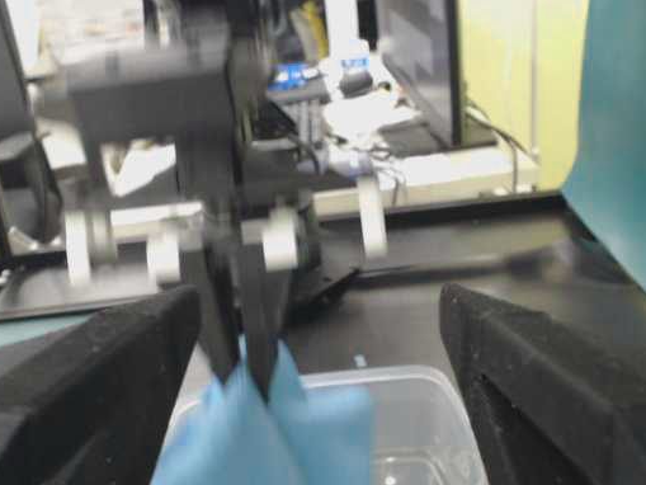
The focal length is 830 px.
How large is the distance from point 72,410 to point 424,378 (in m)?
0.490

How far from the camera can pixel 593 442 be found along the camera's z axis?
8.8 centimetres

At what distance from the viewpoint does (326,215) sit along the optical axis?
3.218 feet

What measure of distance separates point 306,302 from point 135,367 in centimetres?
67.3

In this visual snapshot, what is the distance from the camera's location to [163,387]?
133 mm

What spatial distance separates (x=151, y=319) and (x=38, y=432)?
4.0 centimetres

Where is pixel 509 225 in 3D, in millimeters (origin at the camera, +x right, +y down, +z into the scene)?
(210, -19, 936)

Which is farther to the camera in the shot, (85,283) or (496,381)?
(85,283)

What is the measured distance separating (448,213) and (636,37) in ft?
0.940

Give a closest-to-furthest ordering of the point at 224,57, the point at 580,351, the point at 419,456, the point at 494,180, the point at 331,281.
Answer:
the point at 580,351
the point at 224,57
the point at 419,456
the point at 331,281
the point at 494,180

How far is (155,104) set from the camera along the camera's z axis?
0.295 m

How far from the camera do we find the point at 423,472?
572mm

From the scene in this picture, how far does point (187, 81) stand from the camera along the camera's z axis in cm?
29.3

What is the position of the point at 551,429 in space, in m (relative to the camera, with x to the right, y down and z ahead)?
(0.028, 0.023, 0.101)

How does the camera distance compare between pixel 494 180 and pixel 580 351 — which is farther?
pixel 494 180

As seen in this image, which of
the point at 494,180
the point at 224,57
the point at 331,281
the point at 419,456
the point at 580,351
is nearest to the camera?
the point at 580,351

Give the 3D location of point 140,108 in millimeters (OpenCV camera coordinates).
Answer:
(-65, -48, 294)

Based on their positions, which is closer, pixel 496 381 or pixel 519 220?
pixel 496 381

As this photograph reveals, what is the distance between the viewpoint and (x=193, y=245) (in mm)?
328

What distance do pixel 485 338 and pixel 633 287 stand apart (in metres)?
0.714

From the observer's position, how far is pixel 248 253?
326mm

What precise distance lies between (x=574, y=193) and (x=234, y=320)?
0.696 m

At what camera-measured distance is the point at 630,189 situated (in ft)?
2.608
